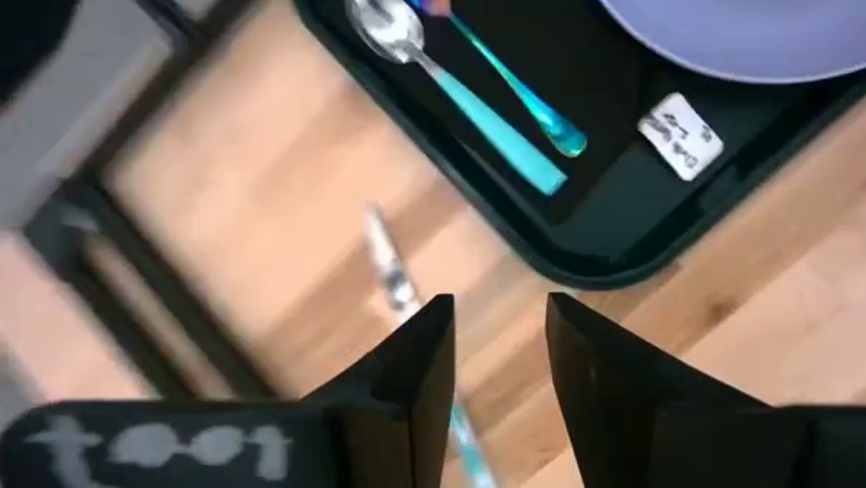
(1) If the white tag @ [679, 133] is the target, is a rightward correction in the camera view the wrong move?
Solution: no
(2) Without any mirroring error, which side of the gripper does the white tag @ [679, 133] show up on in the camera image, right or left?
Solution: right
